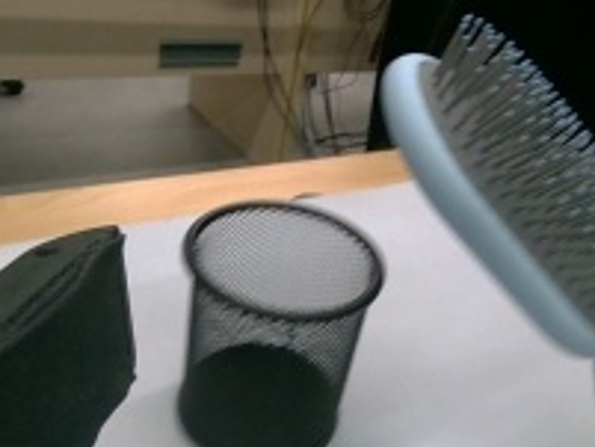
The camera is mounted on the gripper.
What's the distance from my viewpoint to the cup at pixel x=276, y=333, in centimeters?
26.2 cm
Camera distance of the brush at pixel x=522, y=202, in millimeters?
197 mm
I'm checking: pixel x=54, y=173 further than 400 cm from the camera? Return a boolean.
false
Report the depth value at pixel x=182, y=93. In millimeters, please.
2349 mm
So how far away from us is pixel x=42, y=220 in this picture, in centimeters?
48.7 cm
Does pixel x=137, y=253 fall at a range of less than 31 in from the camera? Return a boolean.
true
